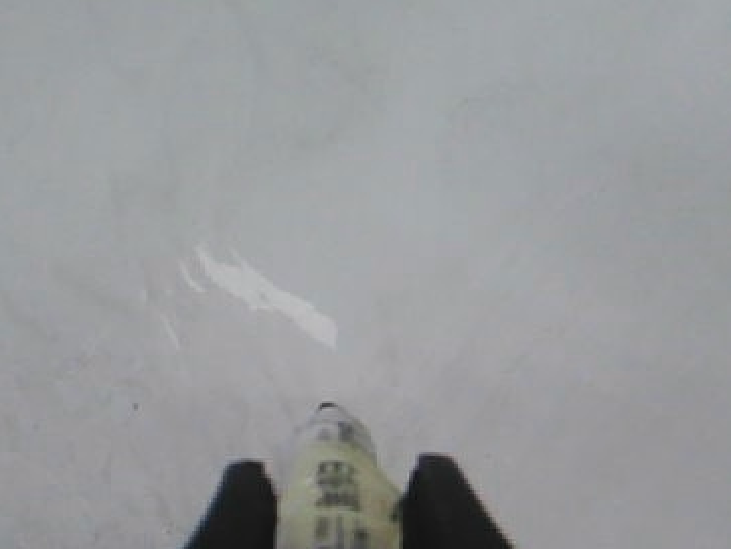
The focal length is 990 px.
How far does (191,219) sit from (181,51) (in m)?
0.043

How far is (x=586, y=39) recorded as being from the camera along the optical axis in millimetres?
197

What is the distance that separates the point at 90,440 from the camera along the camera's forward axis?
23.4 centimetres

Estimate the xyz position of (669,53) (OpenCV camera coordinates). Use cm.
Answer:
(5.7, -4.2, 18.9)

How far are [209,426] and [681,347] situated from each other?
10.2cm

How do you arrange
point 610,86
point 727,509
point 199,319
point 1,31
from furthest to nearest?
1. point 1,31
2. point 199,319
3. point 610,86
4. point 727,509

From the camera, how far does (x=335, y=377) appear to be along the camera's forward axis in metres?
0.209

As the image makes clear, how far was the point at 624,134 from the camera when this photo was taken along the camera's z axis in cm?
19.0

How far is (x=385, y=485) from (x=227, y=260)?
0.064m

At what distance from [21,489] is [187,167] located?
8.8cm

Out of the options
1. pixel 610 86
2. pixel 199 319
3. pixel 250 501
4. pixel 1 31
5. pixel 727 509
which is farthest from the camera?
pixel 1 31

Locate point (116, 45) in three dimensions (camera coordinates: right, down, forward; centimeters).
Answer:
(-6.3, -5.8, 25.0)

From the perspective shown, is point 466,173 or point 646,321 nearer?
point 646,321

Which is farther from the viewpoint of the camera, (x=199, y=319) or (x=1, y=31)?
(x=1, y=31)

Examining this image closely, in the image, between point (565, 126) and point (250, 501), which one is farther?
point (565, 126)

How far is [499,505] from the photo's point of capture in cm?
19.0

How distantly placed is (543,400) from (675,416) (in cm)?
2.4

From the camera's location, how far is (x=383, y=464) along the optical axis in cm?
20.1

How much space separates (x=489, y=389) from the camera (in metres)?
0.194

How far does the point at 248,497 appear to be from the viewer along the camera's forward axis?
102 millimetres

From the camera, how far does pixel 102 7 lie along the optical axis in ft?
0.835

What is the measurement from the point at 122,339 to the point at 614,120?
4.83 inches

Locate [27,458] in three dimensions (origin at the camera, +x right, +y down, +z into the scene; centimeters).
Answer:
(-8.2, 4.5, 24.0)
